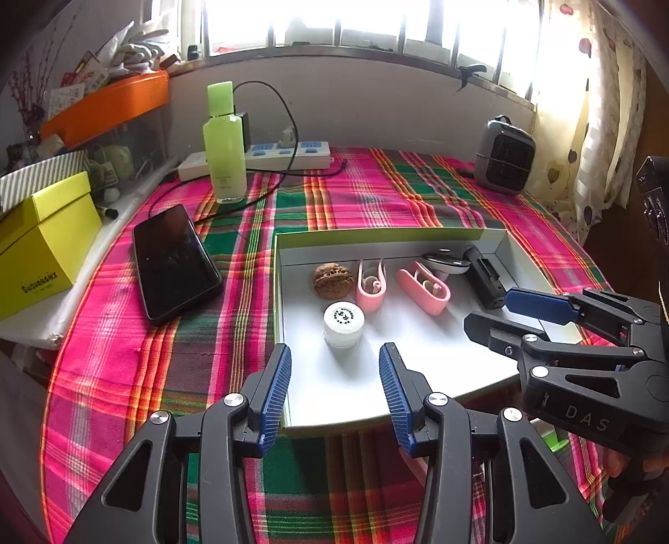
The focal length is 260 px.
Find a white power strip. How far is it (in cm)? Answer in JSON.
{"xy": [312, 155], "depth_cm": 35.9}
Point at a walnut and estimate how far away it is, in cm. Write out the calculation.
Pixel: (333, 280)
Edge pixels: (313, 281), (353, 281)
Apparent span = 353 − 313 = 40 px
Actual span ≈ 3.0 cm
Distance = focal length × actual span ÷ apparent span = 260 × 3.0 ÷ 40 = 19.5 cm
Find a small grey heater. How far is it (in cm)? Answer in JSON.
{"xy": [505, 155], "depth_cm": 33.7}
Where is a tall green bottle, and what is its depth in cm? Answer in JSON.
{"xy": [224, 137], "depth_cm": 23.9}
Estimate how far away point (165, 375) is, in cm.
14.9
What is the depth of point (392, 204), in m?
0.301
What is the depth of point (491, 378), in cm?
15.9
